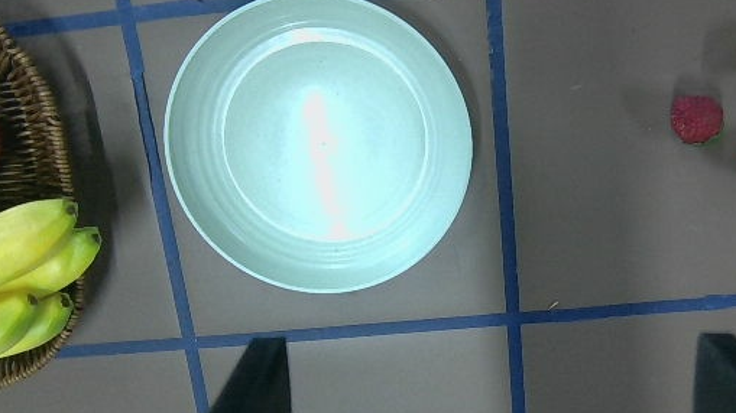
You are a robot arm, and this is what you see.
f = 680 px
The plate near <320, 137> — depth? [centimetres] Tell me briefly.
The plate near <320, 137> is at a depth of 44.8 cm.
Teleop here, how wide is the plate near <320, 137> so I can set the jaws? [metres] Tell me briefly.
The span of the plate near <320, 137> from edge to edge is 0.196 m.
